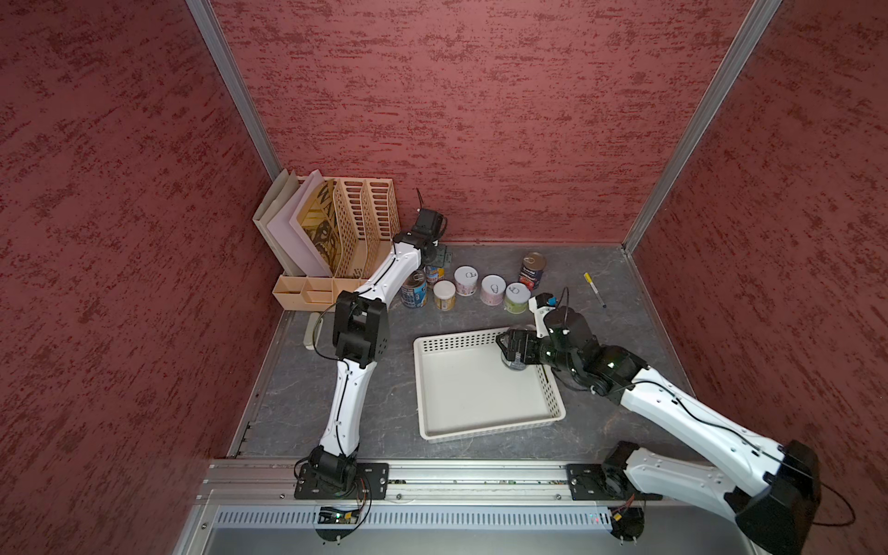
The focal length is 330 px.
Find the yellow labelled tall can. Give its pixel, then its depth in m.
(435, 272), 1.041 m
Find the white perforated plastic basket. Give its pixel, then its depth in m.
(465, 387), 0.901 m
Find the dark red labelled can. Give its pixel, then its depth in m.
(534, 262), 1.039 m
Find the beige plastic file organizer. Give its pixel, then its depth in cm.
(370, 208), 110.1 cm
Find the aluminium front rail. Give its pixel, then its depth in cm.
(414, 485), 76.3 cm
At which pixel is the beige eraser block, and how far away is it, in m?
(310, 334), 0.941 m
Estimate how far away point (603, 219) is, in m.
1.191
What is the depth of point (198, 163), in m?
0.731
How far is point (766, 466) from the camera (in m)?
0.408
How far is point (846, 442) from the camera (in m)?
0.577
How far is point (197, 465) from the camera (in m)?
0.733
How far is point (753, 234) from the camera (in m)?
0.756
